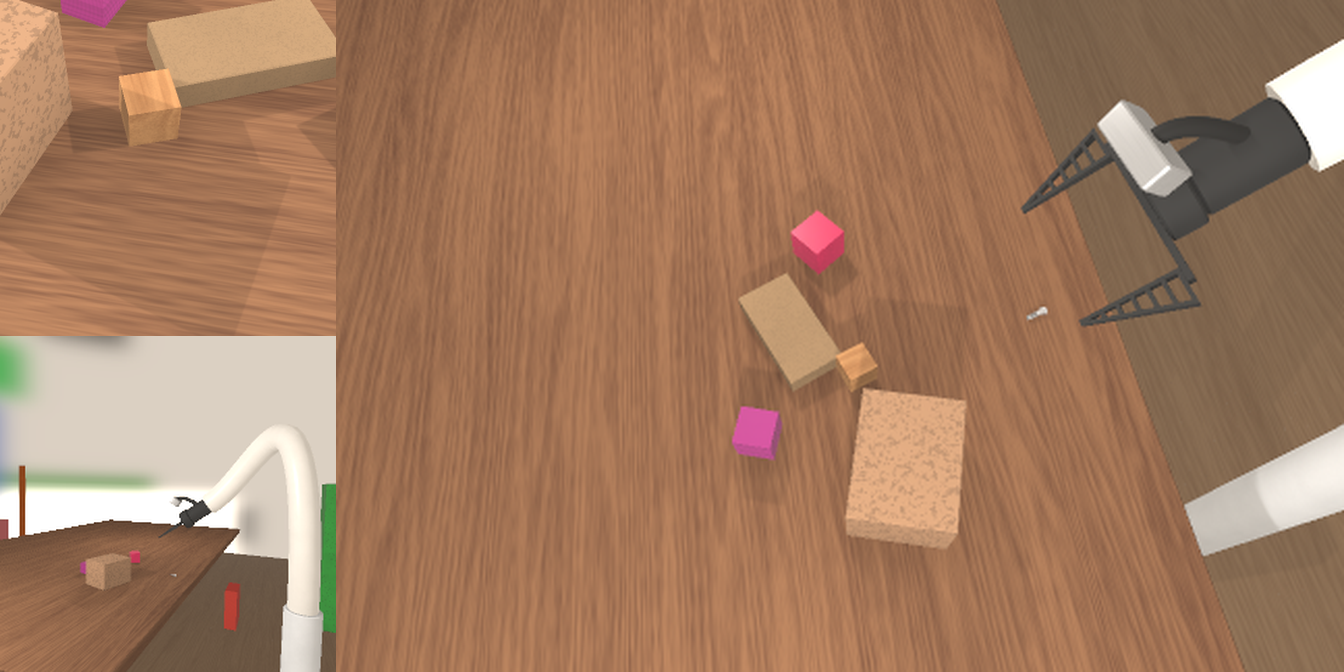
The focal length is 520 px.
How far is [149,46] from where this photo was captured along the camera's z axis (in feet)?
1.139

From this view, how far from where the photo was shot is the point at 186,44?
0.328 meters

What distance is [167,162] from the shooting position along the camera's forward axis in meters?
0.306

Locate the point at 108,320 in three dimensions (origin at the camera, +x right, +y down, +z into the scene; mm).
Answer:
(-29, 74, 254)

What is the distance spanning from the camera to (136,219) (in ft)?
0.932

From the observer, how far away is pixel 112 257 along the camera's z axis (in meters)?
0.271

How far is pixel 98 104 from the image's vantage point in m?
0.326

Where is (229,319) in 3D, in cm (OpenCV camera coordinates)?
(2.9, 7.3, 25.9)

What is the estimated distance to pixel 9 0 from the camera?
0.844ft

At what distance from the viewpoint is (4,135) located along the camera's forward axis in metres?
0.250

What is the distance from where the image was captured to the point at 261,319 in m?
0.260
